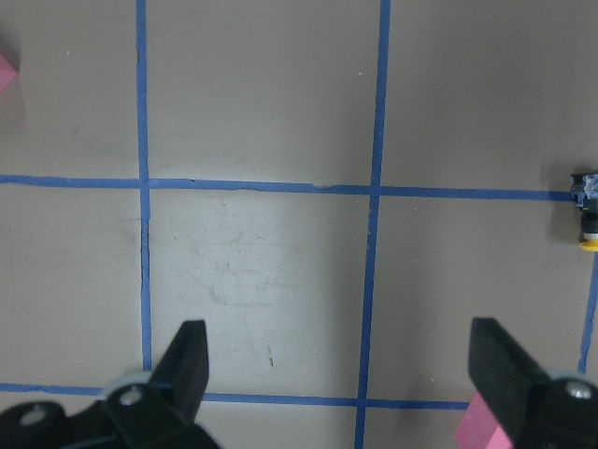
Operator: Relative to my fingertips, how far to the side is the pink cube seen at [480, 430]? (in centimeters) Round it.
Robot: 16 cm to the right.
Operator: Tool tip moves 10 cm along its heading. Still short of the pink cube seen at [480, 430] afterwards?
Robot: Yes.
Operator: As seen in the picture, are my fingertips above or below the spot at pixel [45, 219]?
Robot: Below.
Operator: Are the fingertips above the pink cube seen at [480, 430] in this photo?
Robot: Yes.
